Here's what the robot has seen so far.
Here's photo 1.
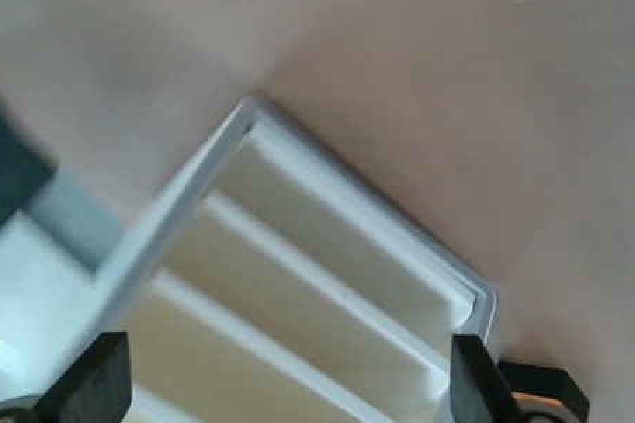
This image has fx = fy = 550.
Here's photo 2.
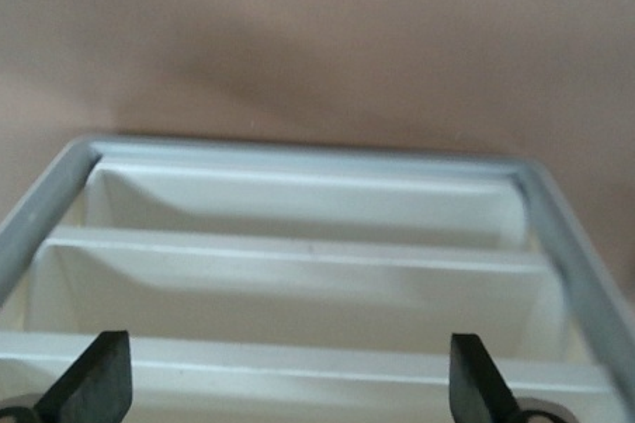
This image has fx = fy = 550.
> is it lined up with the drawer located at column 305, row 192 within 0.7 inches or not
nope
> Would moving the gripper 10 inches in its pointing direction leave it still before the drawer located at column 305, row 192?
nope
